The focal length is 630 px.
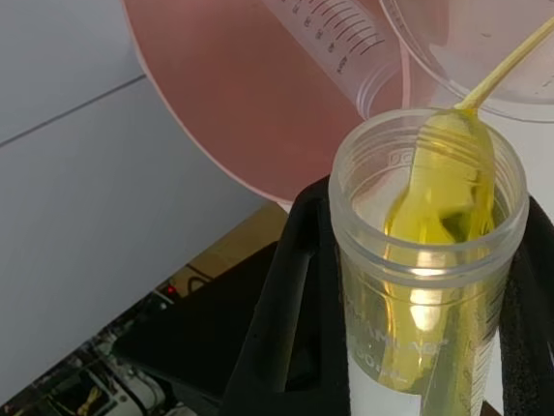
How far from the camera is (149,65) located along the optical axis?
298 mm

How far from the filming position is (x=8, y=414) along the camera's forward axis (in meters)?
2.634

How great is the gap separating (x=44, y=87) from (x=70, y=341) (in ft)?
1.283

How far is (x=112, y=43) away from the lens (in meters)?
0.425

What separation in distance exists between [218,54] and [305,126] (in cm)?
5.5

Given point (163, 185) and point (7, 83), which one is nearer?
point (7, 83)

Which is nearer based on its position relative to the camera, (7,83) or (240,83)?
(240,83)

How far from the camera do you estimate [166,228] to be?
71.0cm

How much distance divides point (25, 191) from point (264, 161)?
240 mm

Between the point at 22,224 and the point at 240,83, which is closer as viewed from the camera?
the point at 240,83

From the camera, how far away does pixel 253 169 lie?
0.295 metres

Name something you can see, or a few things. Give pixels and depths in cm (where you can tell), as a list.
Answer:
- empty clear tube (321, 14)
- beaker (553, 4)
- pink bowl (205, 81): 30.8 cm

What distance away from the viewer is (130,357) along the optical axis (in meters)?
0.929

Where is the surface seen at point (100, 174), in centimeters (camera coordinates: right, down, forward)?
(-13.9, -2.6, 52.5)

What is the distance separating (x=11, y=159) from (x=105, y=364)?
2.583 meters

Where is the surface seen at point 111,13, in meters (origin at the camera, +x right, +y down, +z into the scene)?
(-0.099, -0.120, 0.404)

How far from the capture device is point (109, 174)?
538 millimetres

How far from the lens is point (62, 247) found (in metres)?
0.560
